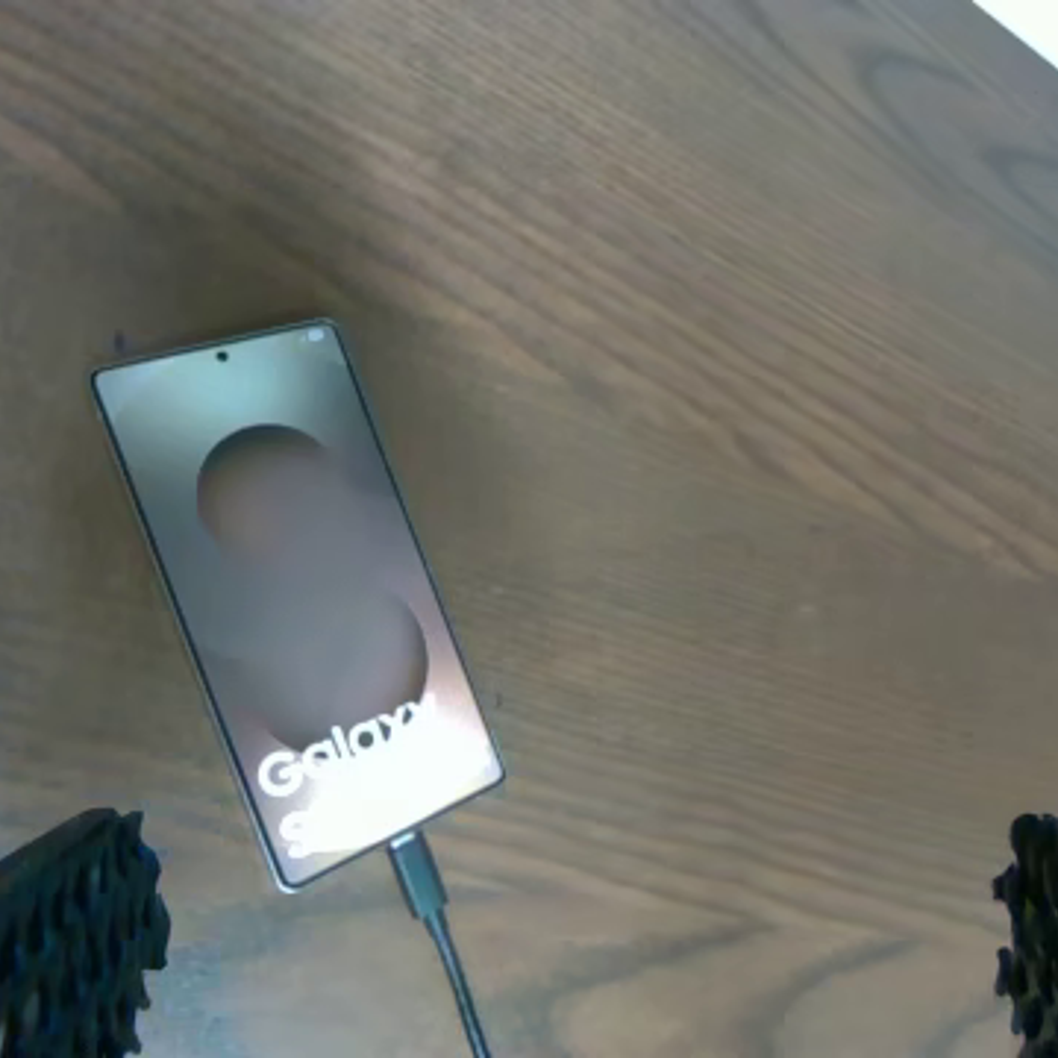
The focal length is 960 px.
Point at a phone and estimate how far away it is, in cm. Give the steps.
Position in the image: (239, 424)
Opposite edges: (208, 344), (393, 836)
Apparent size = sqrt((393 - 208)**2 + (836 - 344)**2) = 526 px
Real size ~ 16.0 cm
Depth = focal length * real size / apparent size = 960 * 16.0 / 526 = 29.2 cm
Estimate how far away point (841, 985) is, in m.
0.38
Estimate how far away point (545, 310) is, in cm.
36.7
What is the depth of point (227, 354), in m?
0.29
